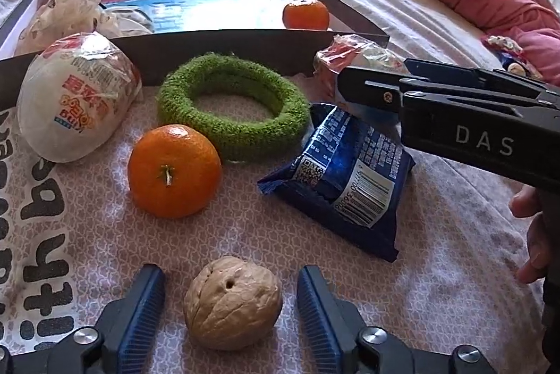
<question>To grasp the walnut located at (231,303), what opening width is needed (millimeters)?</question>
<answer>About 30 mm, judging by the image.</answer>
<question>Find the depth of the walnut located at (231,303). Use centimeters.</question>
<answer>About 9.5 cm from the camera.</answer>
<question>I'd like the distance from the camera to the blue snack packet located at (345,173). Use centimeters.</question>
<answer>The blue snack packet located at (345,173) sits about 13.5 cm away.</answer>
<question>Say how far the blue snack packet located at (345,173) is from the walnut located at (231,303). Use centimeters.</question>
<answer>Around 7.5 cm, point to point.</answer>
